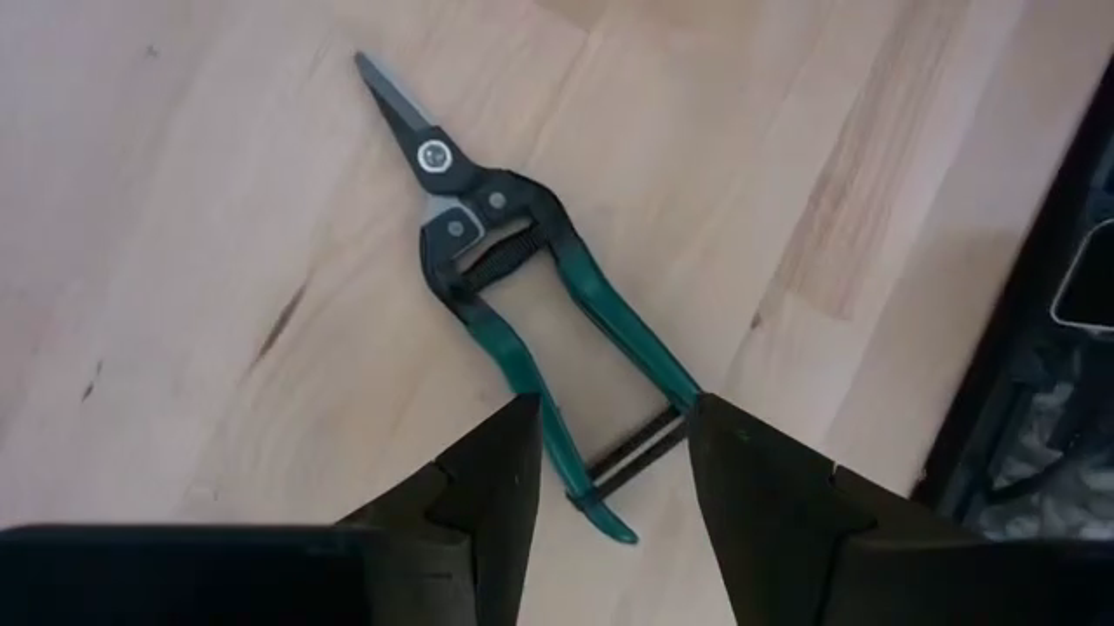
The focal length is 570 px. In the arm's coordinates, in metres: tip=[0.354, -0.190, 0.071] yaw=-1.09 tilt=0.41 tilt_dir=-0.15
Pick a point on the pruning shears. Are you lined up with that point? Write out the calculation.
Pruning shears: pixel (505, 345)
Where the gripper would land: (534, 370)
Error right in the image: about -0.009 m
Error up in the image: about 0.008 m
Image right, in the arm's axes = (cos(yaw), sin(yaw)) = (cos(-1.09), sin(-1.09)) = (0.462, -0.887)
Image up, in the arm's axes = (-sin(yaw), cos(yaw)) = (0.887, 0.462)
Move = error right * image right + error up * image up = -0.009 * (0.462, -0.887) + 0.008 * (0.887, 0.462) = (0.003, 0.012) m
Goal = tip + move = (0.354, -0.190) + (0.003, 0.012) = (0.357, -0.178) m
Length of the move = sqrt(0.003^2 + 0.012^2) = 0.012 m
Lined up (within 0.02 m)? 0.012 < 0.02, so yes
